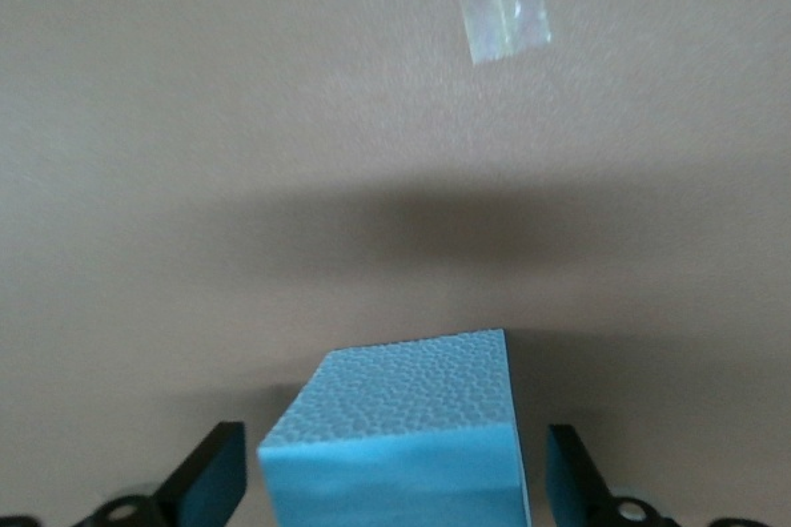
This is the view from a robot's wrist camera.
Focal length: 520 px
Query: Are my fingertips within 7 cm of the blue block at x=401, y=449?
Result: Yes
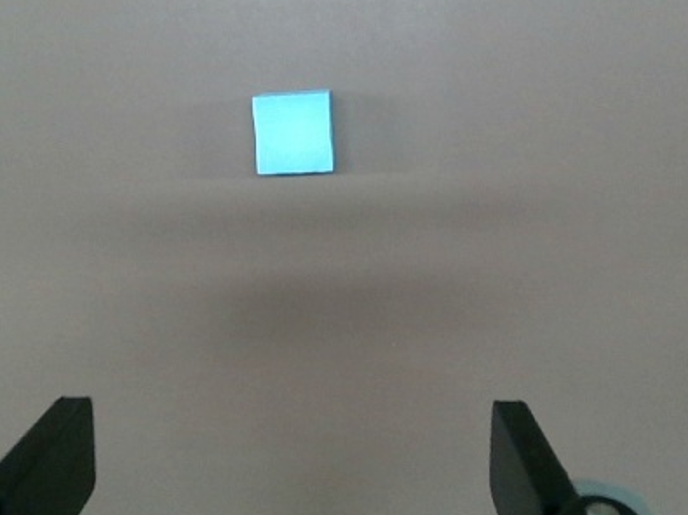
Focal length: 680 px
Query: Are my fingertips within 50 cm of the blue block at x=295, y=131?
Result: Yes
